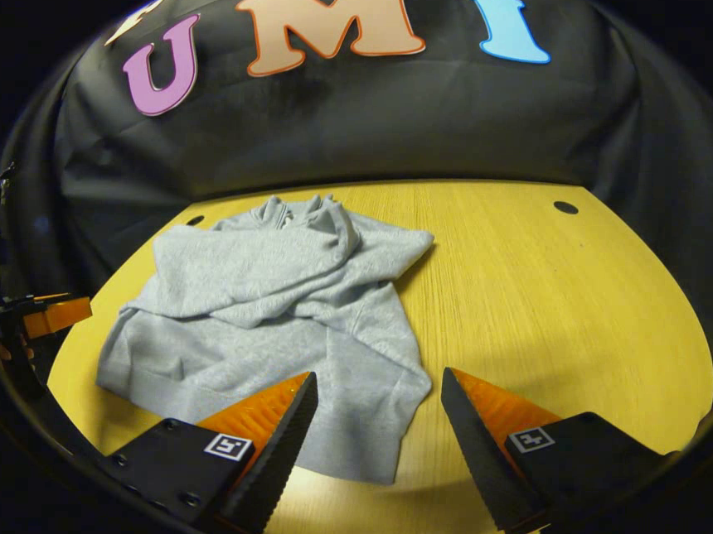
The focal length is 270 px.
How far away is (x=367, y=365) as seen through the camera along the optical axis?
0.23m

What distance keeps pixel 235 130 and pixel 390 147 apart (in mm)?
371

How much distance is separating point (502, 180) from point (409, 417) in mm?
626

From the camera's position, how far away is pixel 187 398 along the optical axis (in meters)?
0.21

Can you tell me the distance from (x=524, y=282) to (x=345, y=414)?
27.3 cm

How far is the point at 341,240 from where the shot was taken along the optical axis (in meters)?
0.29

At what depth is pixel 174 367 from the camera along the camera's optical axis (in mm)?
233

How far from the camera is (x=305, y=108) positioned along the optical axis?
47.7 cm

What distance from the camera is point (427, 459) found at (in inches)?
6.07

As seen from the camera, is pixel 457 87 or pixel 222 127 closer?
pixel 457 87

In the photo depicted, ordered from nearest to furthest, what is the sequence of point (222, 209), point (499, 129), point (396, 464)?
point (396, 464) → point (499, 129) → point (222, 209)

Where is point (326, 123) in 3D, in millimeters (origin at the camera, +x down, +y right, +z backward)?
(-357, -72, -505)

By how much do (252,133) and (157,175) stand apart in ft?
1.17

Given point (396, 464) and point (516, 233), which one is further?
point (516, 233)

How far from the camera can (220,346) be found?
27.3 centimetres

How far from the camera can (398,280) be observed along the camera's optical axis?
336 mm

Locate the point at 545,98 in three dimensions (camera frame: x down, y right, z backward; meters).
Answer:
(-0.441, 0.421, -0.369)

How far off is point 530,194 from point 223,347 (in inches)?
25.52

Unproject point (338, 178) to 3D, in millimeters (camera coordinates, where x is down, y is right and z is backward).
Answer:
(-243, -45, -611)

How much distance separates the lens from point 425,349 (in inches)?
9.73

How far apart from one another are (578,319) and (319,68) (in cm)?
66.7

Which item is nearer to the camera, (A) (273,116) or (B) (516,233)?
(B) (516,233)

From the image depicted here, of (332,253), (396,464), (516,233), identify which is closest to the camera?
(396,464)
